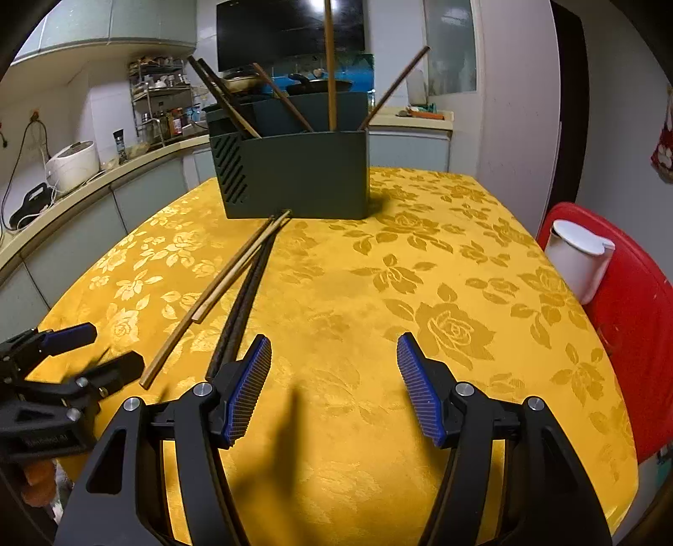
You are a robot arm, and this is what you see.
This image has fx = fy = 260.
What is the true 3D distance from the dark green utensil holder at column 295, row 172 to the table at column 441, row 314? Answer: It's about 232 mm.
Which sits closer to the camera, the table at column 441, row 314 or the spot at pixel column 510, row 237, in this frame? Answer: The table at column 441, row 314 is in front.
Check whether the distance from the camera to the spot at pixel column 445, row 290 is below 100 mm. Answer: No
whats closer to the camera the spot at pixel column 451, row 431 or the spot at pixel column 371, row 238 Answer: That's the spot at pixel column 451, row 431.
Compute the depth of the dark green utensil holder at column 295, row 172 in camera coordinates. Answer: Depth: 297 mm.
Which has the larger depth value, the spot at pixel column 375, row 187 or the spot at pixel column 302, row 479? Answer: The spot at pixel column 375, row 187 lies farther out.
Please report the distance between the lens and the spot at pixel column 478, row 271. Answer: It's roughly 224 mm from the lens.
